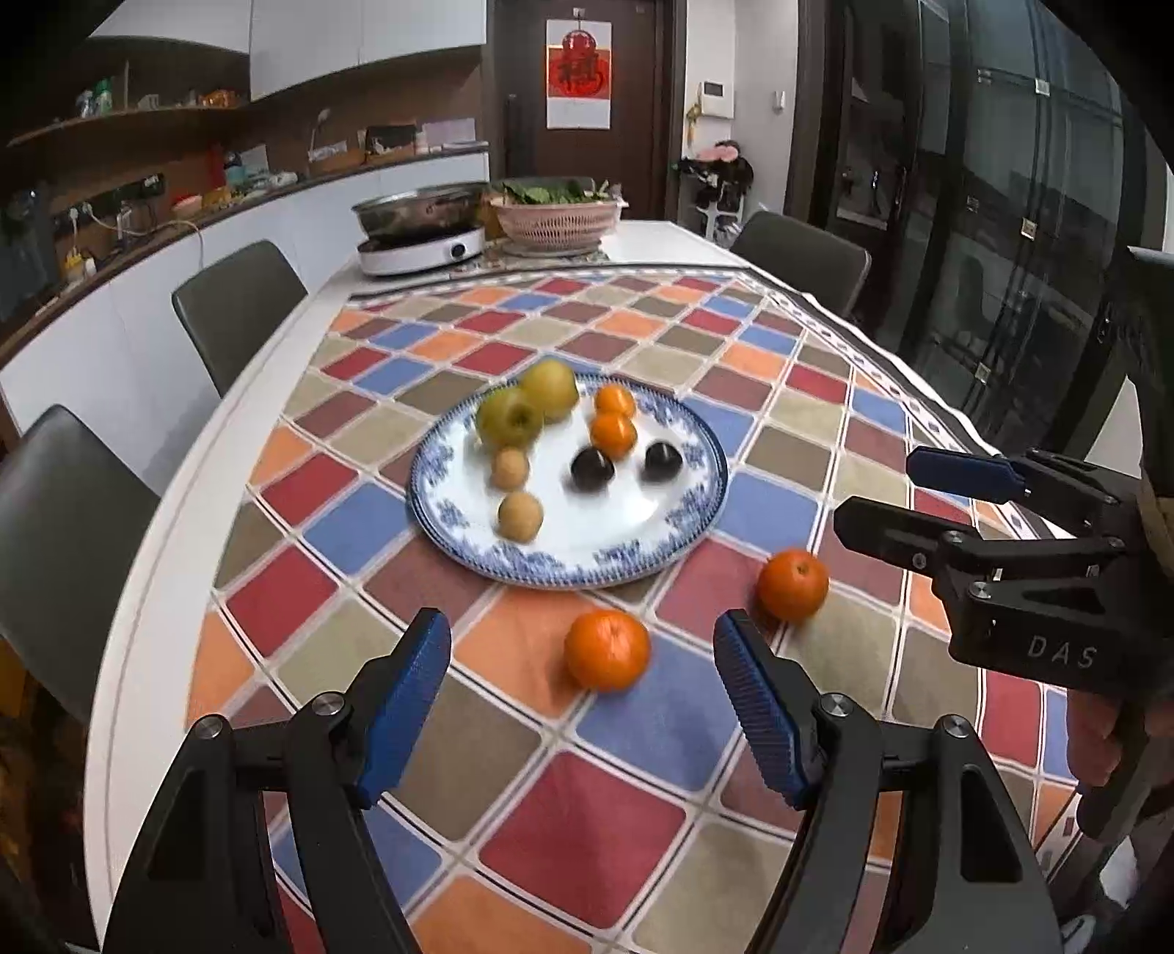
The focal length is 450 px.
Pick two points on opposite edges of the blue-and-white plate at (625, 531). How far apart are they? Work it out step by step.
Real size ≈ 21.4 cm
Edge pixels: (414, 513), (724, 455)
Size in the image = sqrt((724 - 414)^2 + (513 - 455)^2) = 315 px
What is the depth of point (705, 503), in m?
0.278
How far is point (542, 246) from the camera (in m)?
0.715
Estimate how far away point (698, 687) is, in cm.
20.5
